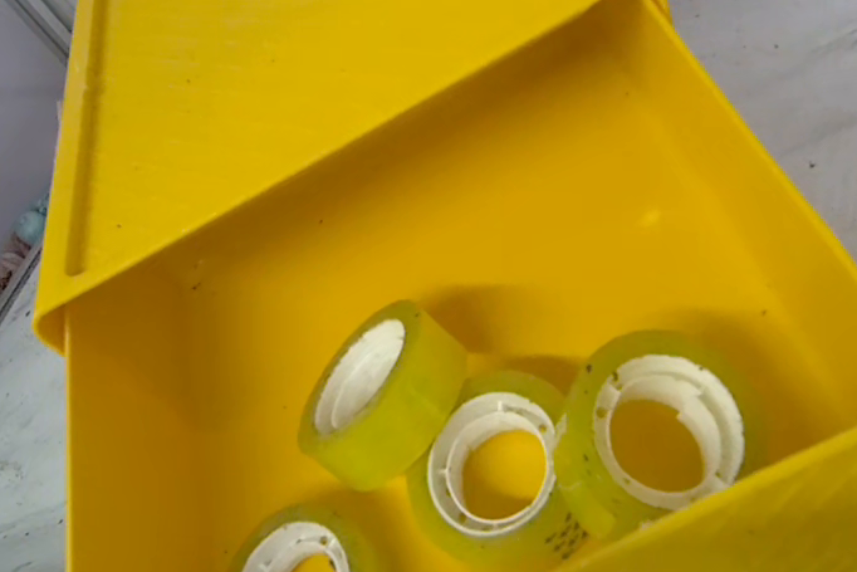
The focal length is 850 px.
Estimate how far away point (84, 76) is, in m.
0.295
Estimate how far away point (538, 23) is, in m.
0.210
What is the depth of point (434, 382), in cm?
22.0
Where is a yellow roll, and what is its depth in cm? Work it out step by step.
Pixel: (647, 367)
Opposite edges: (557, 462), (741, 383)
Size in pixels = √((741 - 557)² + (462 - 383)²) = 200 px
True size ≈ 4.6 cm
Distance = focal length · true size / size in pixels = 850 · 4.6 / 200 = 19.5 cm
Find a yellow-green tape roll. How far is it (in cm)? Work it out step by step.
Pixel: (388, 389)
Opposite edges: (333, 473), (434, 321)
Size in pixels = √((434 - 333)² + (473 - 321)²) = 182 px
True size ≈ 4.5 cm
Distance = focal length · true size / size in pixels = 850 · 4.5 / 182 = 21.0 cm
